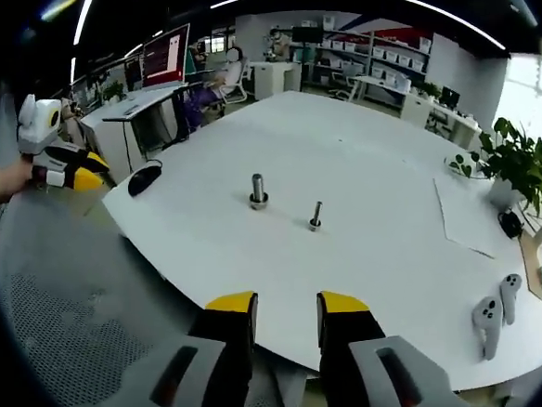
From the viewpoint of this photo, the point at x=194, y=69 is 1533 mm away.
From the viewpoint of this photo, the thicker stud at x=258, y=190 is 352 mm away.
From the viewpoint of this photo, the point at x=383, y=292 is 244 mm away.
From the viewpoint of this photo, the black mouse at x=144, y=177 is 443 mm away.
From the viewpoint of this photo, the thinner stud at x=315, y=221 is 325 mm away.
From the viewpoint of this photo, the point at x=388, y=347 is 45 mm away.
